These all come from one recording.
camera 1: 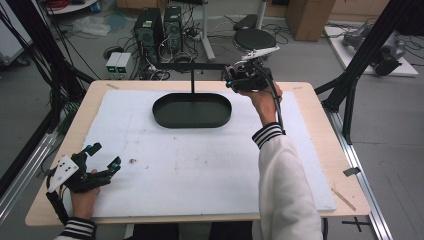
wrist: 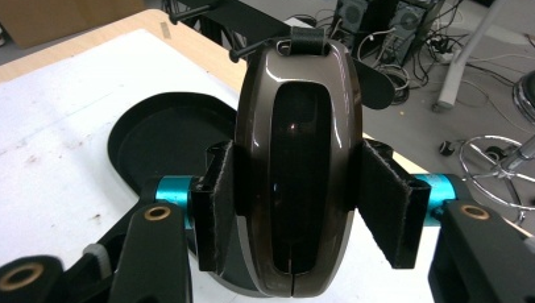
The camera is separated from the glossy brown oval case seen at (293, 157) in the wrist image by 94 mm.
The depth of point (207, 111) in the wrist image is 401 mm.
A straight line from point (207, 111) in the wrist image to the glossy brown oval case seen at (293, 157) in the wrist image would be 326 mm long.
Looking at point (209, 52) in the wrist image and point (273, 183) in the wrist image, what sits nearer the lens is point (273, 183) in the wrist image.
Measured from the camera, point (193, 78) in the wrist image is 451 mm away.
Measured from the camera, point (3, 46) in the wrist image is 1587 mm away.
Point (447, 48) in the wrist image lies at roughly 1725 mm from the camera.
